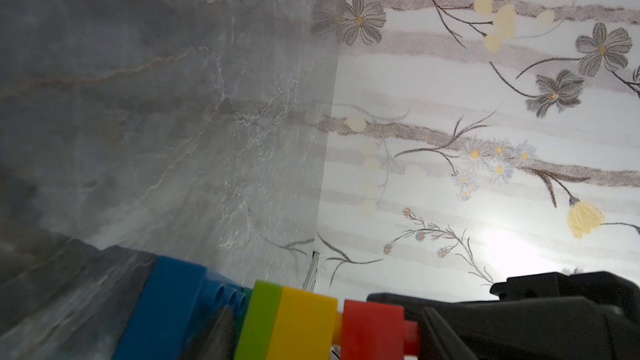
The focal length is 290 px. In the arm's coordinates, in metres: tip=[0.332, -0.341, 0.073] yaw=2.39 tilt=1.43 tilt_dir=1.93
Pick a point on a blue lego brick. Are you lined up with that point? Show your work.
Blue lego brick: at (187, 290)
Where the gripper would land if lowered straight down: (320, 323)
Gap right in the image: about 0.002 m
Gap up in the image: about 0.002 m
Image right, in the arm's axes = (cos(yaw), sin(yaw)) = (cos(2.39), sin(2.39)) = (-0.731, 0.683)
Image up, in the arm's axes = (-sin(yaw), cos(yaw)) = (-0.683, -0.731)
Move = gap right * image right + gap up * image up = 0.002 * (-0.731, 0.683) + 0.002 * (-0.683, -0.731) = (-0.003, 0.000) m
Target = tip + move = (0.332, -0.341) + (-0.003, 0.000) = (0.329, -0.341) m
Distance to move = sqrt((-0.003)^2 + 0.000^2) = 0.003 m
Lined up (within 0.02 m)? 0.003 < 0.02, so yes
